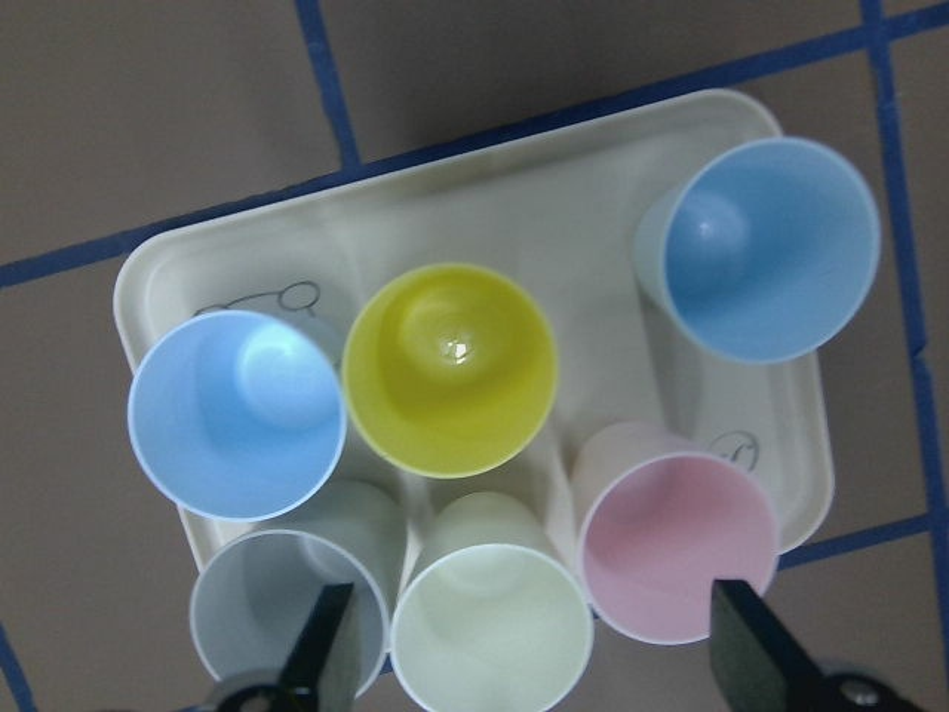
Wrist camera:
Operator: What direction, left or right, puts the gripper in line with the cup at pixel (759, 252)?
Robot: To center on the cup at pixel (759, 252), the arm must translate right.
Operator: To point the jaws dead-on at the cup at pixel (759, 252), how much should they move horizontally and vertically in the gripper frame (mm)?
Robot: In the gripper frame, pointing the fingers straight at the cup at pixel (759, 252) calls for a shift of 107 mm right and 87 mm up.
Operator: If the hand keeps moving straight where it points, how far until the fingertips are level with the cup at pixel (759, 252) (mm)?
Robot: In the pointing direction, the distance still to close between the jaws and the cup at pixel (759, 252) is 145 mm.
